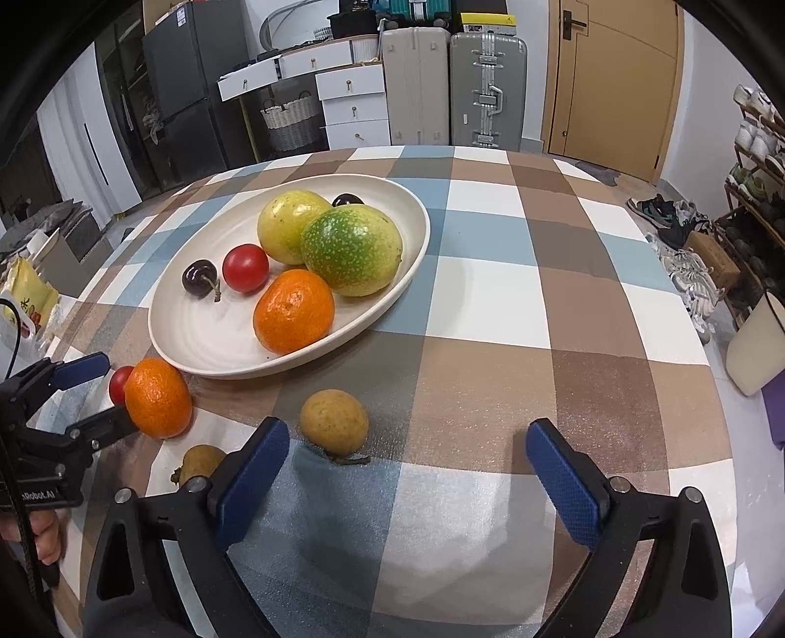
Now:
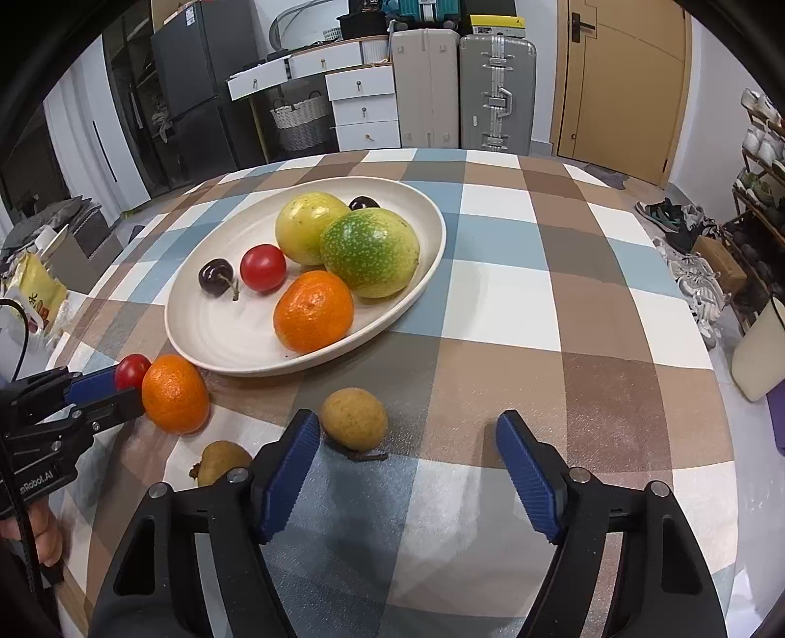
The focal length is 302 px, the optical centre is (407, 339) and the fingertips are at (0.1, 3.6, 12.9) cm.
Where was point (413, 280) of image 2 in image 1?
[396, 277]
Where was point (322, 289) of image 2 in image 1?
[300, 288]
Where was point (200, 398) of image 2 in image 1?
[182, 402]
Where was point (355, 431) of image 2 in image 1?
[334, 434]
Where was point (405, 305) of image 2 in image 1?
[387, 304]
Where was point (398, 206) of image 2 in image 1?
[382, 202]
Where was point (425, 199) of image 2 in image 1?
[409, 194]
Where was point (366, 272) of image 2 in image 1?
[346, 270]
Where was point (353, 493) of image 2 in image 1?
[334, 499]
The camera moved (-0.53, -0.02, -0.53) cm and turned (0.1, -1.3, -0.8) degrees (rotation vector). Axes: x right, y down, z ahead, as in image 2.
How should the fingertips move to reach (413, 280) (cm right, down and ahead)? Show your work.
Same point in image 1: (396, 277)
Lens distortion: small
Without the rotation = (396, 277) rotated by (-0.1, 1.3, 0.8) degrees = (404, 277)
Disparity in x = 404 - 413 = -9 px, too small to triangulate
Depth ≈ 17.7 cm
Right of the camera = (x - centre x) * depth / focal length = (413 - 407) * 17.7 / 302 = 0.4 cm
Down from the camera = (y - centre y) * depth / focal length = (280 - 339) * 17.7 / 302 = -3.5 cm
Offset = (right, down, depth) - fingertips = (0.4, -3.5, 17.7) - (0.1, 3.6, 12.9) = (0.3, -7.1, 4.8) cm
Is that point where the fingertips would close? no
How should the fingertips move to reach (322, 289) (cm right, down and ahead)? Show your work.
Same point in image 1: (300, 288)
Lens distortion: too large to triangulate
Depth ≈ 13.9 cm
Right of the camera = (x - centre x) * depth / focal length = (322 - 407) * 13.9 / 302 = -3.9 cm
Down from the camera = (y - centre y) * depth / focal length = (289 - 339) * 13.9 / 302 = -2.3 cm
Offset = (right, down, depth) - fingertips = (-3.9, -2.3, 13.9) - (0.1, 3.6, 12.9) = (-4.0, -5.9, 1.0) cm
Is that point where the fingertips would close? no
